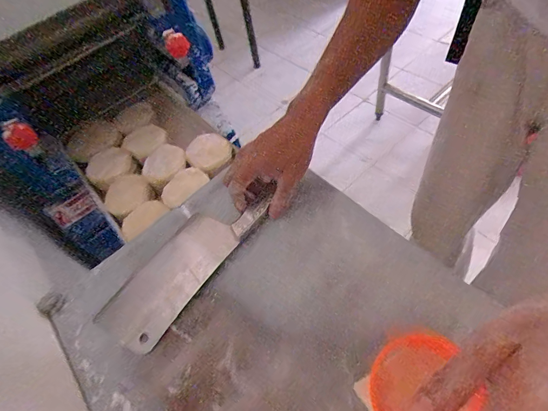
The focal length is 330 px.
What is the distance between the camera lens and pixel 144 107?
1.831 feet

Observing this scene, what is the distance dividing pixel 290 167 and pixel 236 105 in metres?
0.33

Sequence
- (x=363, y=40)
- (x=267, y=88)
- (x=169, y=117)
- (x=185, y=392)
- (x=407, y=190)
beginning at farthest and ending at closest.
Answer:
(x=407, y=190) > (x=267, y=88) > (x=169, y=117) > (x=363, y=40) > (x=185, y=392)

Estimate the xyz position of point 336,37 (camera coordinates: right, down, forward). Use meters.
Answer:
(0.078, -0.210, 0.412)

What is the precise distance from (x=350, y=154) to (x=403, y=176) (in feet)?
0.81

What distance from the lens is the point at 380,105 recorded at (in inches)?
57.25

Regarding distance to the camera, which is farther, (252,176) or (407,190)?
(407,190)

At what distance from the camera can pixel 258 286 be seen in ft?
1.36

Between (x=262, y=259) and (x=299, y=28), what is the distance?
1.901 ft

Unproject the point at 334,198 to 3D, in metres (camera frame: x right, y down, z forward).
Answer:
(0.081, -0.010, 0.444)

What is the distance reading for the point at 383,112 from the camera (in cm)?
145.9

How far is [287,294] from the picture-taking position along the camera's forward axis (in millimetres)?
417

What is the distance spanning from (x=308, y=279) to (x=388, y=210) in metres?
1.11

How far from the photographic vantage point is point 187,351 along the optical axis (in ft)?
1.24

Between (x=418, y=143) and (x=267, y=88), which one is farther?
(x=418, y=143)

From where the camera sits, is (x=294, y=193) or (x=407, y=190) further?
(x=407, y=190)

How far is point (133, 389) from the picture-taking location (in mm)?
356

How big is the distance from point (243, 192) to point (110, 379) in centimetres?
25.9

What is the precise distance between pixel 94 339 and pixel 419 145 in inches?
56.00

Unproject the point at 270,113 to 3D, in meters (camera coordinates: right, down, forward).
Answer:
(-0.009, -0.219, 0.788)

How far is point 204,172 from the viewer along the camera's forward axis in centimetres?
54.7

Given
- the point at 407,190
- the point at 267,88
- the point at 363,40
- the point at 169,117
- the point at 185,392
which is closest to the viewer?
the point at 185,392

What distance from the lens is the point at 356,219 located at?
17.44 inches
